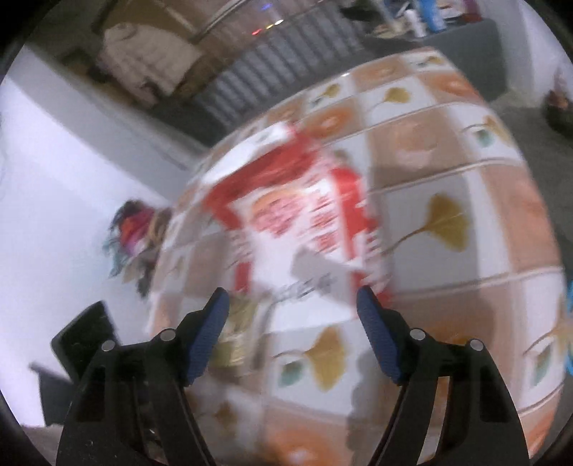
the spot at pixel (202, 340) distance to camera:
7.5 cm
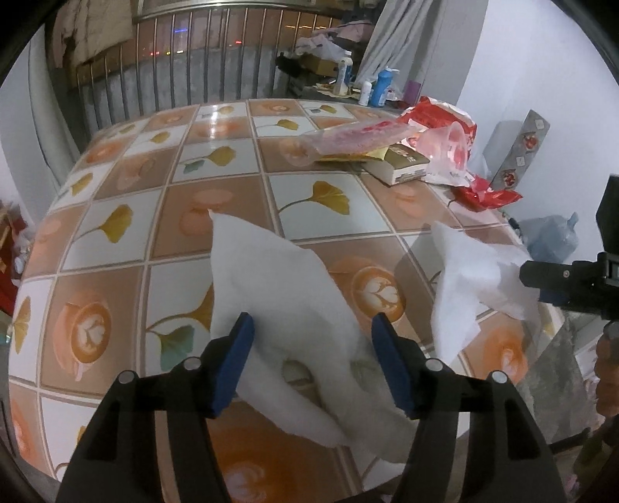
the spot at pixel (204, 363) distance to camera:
7.3 cm
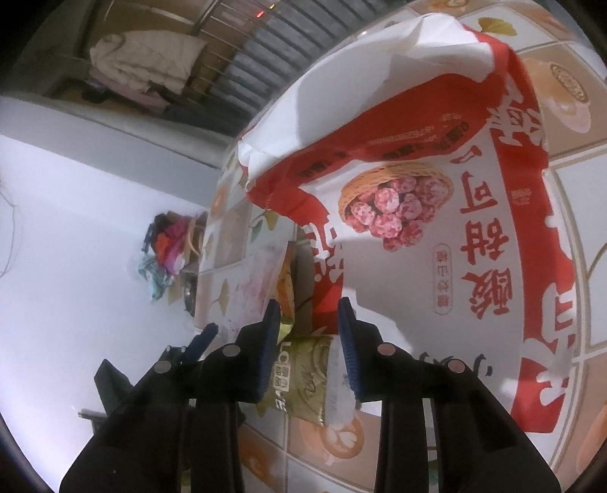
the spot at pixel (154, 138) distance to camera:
100.9 cm
